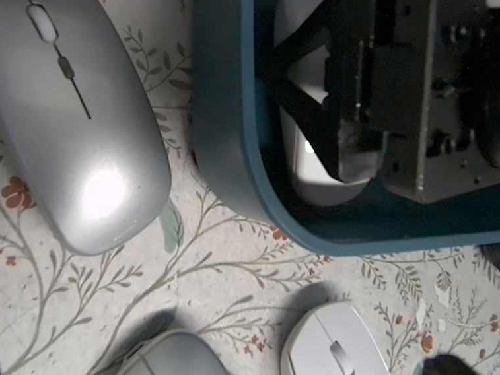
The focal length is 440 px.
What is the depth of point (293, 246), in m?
0.246
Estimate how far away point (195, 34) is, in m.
0.211
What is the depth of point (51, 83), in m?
0.165
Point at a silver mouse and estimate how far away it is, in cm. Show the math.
Location: (65, 107)
Opposite edges: (2, 137), (136, 73)
Size in pixels = √((136 - 2)² + (137 - 73)²) = 148 px
Actual size ≈ 5.6 cm
Distance = focal length × actual size / size in pixels = 440 × 5.6 / 148 = 16.6 cm
